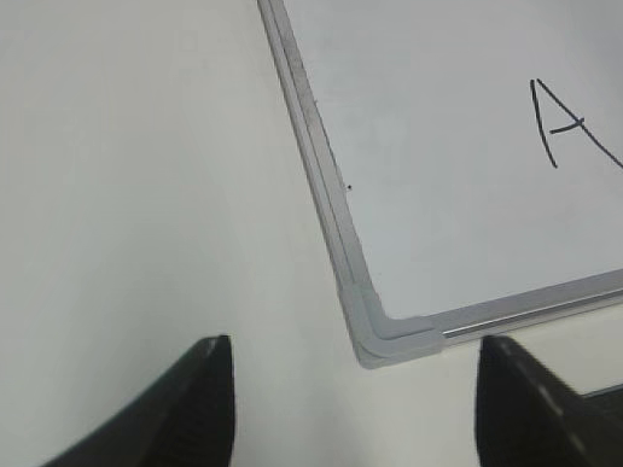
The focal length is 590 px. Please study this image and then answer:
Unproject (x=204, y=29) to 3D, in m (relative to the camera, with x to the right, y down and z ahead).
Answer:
(-0.084, -0.161, 0.471)

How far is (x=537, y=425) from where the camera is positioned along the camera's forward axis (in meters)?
0.09

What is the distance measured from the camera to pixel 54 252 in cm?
38.3

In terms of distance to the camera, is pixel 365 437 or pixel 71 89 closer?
pixel 365 437

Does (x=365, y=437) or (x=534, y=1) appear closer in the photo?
(x=365, y=437)

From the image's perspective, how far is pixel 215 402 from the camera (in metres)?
0.11

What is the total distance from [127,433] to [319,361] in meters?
0.26

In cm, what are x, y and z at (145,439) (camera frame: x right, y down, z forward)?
(-2.2, 2.8, 8.2)

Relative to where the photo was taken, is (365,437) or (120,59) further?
(120,59)

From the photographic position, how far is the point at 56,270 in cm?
37.6

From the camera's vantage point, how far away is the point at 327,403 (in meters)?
0.33

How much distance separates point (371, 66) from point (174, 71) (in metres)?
0.15

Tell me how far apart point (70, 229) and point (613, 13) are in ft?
1.40

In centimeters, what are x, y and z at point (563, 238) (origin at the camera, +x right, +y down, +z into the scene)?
(15.6, 0.3, 36.4)

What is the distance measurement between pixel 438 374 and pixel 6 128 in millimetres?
341

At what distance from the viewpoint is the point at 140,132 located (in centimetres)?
42.5

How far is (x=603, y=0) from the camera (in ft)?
1.51

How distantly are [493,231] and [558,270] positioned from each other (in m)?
0.04

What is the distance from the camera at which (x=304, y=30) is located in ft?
1.51

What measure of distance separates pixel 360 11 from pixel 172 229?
23.1 centimetres

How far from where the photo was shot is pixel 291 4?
0.47 m
